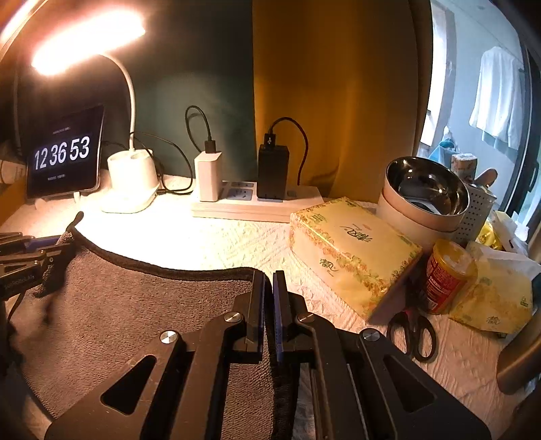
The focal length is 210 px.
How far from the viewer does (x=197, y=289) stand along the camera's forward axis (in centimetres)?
17.5

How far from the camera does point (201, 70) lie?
238 mm

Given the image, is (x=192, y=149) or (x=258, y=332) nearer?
(x=258, y=332)

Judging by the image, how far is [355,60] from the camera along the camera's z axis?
0.614 ft

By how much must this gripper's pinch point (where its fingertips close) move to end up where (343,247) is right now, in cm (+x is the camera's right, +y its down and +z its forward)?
(6.4, -1.4, 4.1)

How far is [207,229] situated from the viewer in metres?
0.259

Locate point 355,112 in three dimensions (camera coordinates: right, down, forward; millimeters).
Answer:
(116, -144, 232)

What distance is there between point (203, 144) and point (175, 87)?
0.109 m

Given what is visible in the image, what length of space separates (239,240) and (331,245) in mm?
115

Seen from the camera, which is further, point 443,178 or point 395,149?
point 395,149

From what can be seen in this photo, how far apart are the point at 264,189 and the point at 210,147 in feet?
0.301

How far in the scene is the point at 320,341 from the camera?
0.211 feet

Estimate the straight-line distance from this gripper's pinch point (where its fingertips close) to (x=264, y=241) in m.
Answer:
0.120

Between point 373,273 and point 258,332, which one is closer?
point 258,332

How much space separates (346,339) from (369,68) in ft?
0.941

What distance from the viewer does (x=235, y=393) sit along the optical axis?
0.337 ft

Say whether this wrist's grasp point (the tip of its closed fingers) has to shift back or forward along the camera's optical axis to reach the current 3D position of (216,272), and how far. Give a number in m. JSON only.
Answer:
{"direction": "forward", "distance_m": 0.064}

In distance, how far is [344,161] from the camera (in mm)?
284

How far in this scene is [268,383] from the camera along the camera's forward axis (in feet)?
0.360

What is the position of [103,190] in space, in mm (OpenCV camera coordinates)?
(-328, -63, 318)

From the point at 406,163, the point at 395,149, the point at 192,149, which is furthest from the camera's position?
the point at 192,149

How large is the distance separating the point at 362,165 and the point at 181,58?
0.320m

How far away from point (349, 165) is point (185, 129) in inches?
10.35

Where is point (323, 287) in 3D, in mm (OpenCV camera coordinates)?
(55, 65, 194)

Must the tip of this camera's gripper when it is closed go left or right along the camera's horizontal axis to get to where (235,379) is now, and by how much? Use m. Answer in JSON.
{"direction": "left", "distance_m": 0.023}

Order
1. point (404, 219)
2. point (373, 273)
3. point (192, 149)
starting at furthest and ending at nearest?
point (192, 149) → point (404, 219) → point (373, 273)

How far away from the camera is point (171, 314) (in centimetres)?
14.8
